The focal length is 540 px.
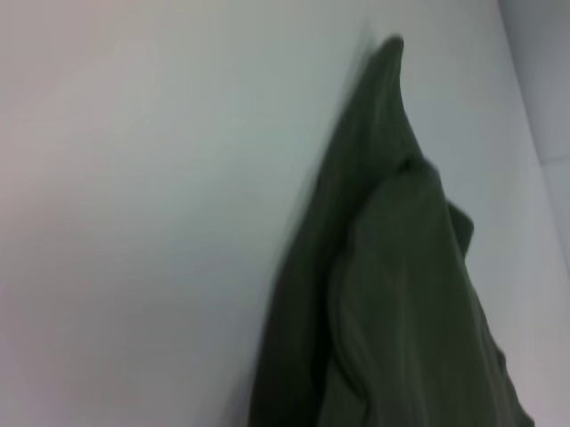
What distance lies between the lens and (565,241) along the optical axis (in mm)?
1022

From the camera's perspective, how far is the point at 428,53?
1.301ft

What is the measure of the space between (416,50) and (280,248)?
24.2 cm

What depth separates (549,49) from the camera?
2.678 feet

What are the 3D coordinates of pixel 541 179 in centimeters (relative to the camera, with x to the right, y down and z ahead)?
(44.0, -6.4, 91.7)

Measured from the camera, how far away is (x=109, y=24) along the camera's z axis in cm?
13.0

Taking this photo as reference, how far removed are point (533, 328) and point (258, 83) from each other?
0.529 metres

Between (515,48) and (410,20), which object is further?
(515,48)

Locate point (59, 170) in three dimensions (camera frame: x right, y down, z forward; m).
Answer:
(-0.045, -0.010, 0.111)

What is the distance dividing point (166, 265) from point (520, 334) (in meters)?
0.488

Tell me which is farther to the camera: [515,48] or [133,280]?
[515,48]

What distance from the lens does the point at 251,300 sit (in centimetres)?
16.1

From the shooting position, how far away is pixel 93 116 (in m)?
0.121

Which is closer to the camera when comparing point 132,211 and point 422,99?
point 132,211

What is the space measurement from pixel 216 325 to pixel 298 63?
0.115 m

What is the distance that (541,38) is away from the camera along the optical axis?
2.660 ft

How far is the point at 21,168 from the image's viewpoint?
0.342 feet

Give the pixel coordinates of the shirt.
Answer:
(392, 294)
